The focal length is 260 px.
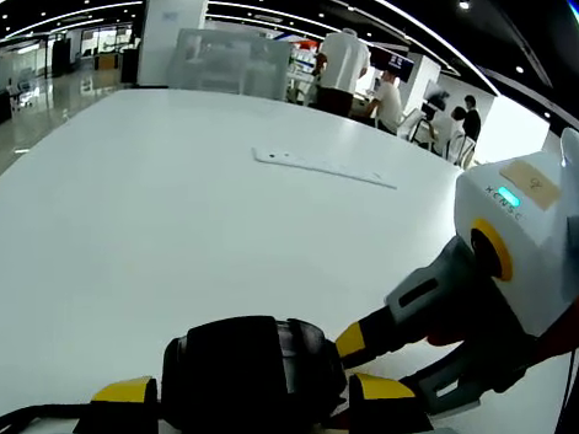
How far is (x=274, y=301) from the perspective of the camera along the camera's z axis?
0.191m

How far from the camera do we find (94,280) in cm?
15.9

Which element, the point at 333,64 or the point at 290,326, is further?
the point at 333,64

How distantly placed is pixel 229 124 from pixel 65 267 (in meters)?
0.410

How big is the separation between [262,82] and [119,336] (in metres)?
1.146

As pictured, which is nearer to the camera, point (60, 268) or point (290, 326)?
point (290, 326)

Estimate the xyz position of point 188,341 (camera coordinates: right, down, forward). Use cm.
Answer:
(-3.8, 4.6, 8.5)

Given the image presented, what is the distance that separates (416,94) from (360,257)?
17.695 feet

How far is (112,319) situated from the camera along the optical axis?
0.463 ft

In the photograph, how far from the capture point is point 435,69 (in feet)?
13.702

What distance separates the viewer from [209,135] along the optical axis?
425mm

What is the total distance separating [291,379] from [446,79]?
248.83 inches

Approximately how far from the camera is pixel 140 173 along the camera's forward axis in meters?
0.286

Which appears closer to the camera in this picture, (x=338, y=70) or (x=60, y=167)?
(x=60, y=167)

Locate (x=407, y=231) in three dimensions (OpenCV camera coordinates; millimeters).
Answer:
(157, 16, 323)

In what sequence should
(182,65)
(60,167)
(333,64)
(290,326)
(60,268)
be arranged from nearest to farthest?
(290,326) → (60,268) → (60,167) → (182,65) → (333,64)

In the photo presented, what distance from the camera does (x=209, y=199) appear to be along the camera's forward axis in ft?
0.893

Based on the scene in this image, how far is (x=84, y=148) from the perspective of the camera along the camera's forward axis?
319mm

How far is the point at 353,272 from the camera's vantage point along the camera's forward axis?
0.776ft

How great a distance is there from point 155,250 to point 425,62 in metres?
5.867

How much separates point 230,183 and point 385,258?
19.7 cm

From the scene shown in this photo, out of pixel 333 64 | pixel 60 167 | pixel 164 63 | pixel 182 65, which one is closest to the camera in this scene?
pixel 60 167

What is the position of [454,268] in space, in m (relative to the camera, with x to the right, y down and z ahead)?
(0.108, 0.029, 0.143)
